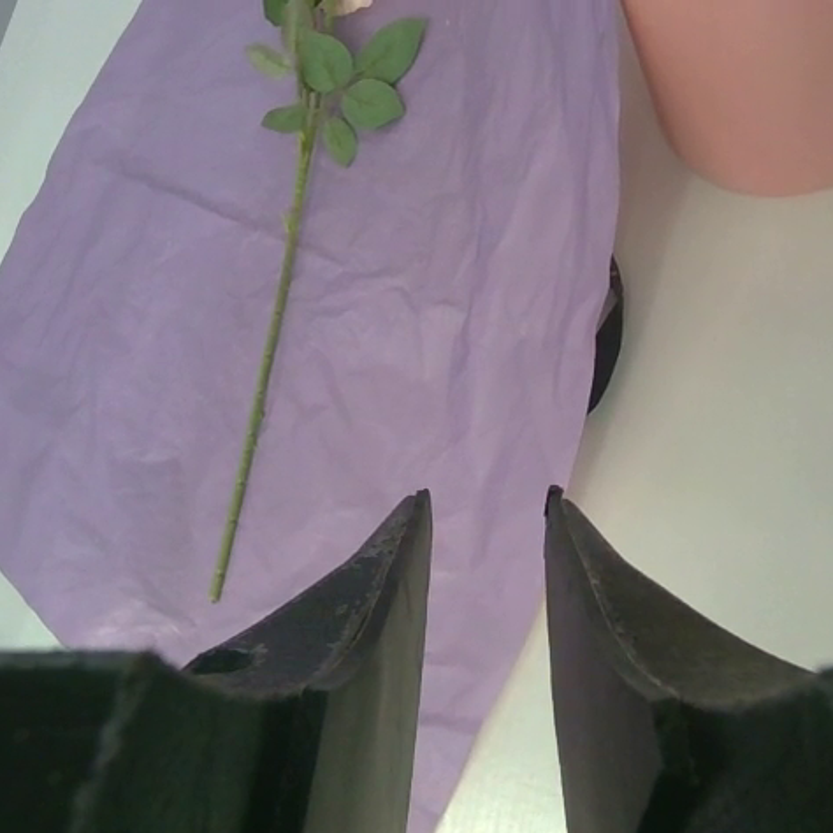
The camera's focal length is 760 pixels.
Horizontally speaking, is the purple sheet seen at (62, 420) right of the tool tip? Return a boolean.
false

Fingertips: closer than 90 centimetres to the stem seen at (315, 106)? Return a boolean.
true

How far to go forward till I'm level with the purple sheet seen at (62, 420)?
23.3 centimetres more.

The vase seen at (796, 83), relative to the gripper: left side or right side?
Pretty sure it's right.

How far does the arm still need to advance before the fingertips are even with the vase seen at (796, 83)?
18.0 centimetres ahead.

